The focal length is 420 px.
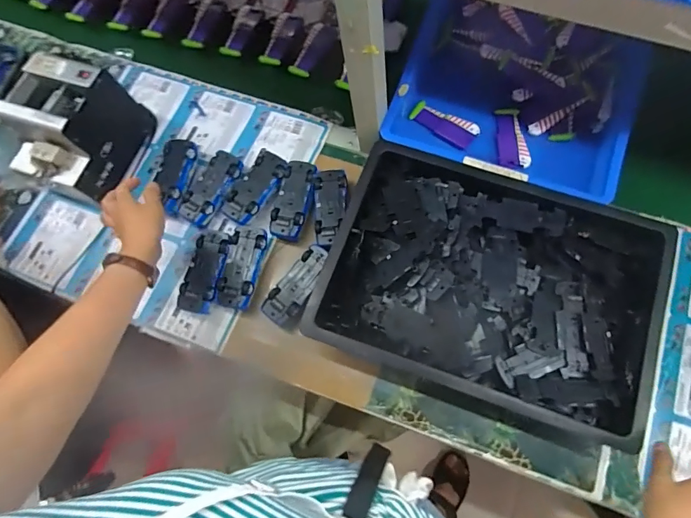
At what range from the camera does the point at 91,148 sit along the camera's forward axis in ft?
2.355

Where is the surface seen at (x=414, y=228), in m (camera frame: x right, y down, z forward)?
(0.101, -0.043, 0.605)

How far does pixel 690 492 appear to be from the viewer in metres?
0.372

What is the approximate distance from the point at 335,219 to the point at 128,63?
0.545 m

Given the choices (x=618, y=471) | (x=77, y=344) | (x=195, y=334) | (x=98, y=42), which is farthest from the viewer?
(x=98, y=42)

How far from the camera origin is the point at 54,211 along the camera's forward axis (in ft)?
2.568

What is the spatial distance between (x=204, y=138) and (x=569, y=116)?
0.645 m

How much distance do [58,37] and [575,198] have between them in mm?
1017

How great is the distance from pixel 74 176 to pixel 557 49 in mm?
836

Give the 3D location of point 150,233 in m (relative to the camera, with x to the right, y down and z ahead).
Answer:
(-0.251, -0.033, 0.584)

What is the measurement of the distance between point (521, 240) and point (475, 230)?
0.229ft

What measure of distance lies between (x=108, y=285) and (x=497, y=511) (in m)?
1.224

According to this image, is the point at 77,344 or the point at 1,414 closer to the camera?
the point at 1,414

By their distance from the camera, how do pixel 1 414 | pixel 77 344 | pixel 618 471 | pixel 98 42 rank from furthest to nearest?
1. pixel 98 42
2. pixel 618 471
3. pixel 77 344
4. pixel 1 414

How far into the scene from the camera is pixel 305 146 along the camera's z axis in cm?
76.6

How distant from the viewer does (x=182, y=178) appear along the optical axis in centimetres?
73.0

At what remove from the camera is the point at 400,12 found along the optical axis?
0.818 metres

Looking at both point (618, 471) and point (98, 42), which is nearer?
point (618, 471)

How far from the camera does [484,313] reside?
580mm

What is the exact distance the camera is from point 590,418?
51.1 cm

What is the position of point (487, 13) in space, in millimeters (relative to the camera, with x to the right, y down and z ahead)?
(268, -462, 774)

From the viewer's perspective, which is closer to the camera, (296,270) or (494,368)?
(494,368)

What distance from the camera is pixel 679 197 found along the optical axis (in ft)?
2.341
